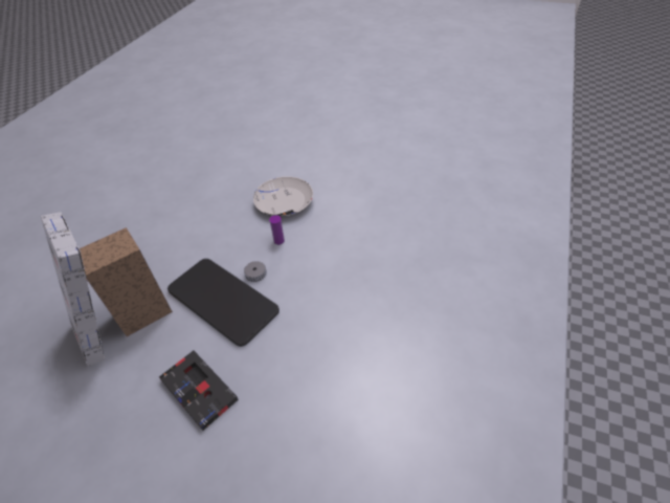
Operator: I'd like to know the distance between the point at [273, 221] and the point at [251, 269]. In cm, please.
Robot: ~7.9 centimetres.
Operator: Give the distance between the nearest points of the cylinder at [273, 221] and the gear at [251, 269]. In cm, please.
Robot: ~4.8 centimetres.
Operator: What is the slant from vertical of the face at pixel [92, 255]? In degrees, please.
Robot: ~90°.
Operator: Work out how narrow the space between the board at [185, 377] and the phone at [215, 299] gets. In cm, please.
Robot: ~4.0 centimetres.
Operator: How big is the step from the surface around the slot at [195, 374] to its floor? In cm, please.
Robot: ~0.9 centimetres.
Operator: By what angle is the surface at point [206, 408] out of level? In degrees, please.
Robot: ~0°.
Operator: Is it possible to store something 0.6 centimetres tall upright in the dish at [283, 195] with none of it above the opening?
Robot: Yes.
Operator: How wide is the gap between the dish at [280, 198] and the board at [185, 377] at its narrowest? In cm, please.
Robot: ~25.5 centimetres.
